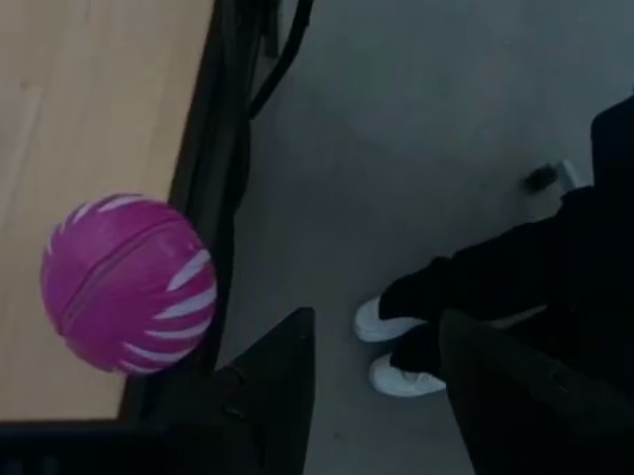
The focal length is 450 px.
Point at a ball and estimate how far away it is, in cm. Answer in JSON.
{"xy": [128, 283], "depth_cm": 12.7}
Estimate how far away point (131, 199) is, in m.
0.137
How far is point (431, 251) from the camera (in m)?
1.006
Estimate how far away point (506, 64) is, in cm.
113.8
